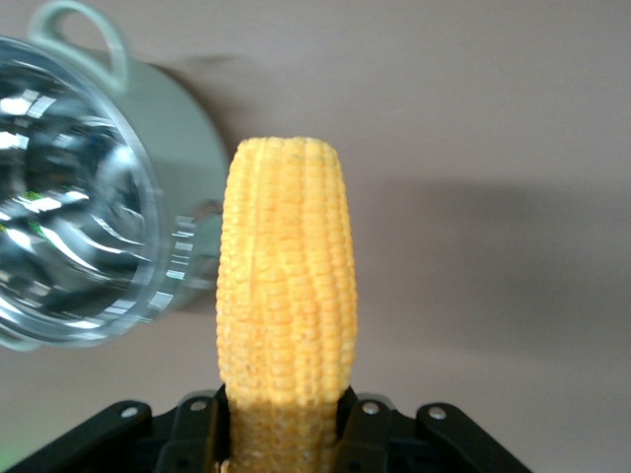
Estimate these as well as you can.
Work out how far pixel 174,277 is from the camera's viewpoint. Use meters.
0.295 meters

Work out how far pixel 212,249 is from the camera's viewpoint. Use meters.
0.327 meters

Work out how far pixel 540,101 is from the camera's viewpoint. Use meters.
0.315 meters

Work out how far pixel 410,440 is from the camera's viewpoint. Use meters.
0.107 meters

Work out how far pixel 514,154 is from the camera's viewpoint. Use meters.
0.330 meters

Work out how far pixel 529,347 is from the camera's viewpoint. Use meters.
0.379 meters

